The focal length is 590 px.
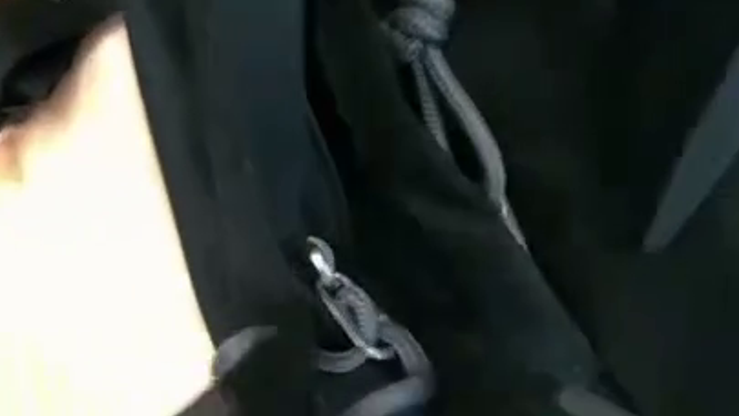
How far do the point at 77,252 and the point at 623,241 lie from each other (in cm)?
14.5

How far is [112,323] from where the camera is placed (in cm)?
16.1

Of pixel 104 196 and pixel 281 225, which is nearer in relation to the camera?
pixel 281 225

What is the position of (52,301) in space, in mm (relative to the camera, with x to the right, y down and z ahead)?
(-90, 26, 158)

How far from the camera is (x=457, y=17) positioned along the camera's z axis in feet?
0.50

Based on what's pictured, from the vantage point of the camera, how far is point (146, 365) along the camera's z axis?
162 mm

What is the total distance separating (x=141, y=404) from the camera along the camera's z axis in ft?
0.53

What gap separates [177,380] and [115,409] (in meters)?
0.02

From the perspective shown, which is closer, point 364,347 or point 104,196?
point 364,347

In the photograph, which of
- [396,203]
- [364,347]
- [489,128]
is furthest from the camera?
[489,128]

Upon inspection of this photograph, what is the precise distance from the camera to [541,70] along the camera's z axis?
0.496 ft

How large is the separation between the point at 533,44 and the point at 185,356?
0.12 metres

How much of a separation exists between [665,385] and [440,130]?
8.1 cm

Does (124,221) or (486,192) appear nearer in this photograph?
(486,192)

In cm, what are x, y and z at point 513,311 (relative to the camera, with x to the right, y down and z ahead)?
(3.0, 2.2, 12.7)

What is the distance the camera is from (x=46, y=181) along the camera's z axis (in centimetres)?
16.3

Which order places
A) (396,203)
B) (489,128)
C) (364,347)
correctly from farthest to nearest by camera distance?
1. (489,128)
2. (396,203)
3. (364,347)

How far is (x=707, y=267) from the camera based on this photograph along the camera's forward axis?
5.79 inches

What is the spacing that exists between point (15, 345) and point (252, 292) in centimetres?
8.6

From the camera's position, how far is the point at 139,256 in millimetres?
166

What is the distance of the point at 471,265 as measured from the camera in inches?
5.04

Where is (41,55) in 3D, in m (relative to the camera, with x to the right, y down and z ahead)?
(-0.091, -0.042, 0.157)

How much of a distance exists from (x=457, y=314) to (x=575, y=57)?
0.07 meters
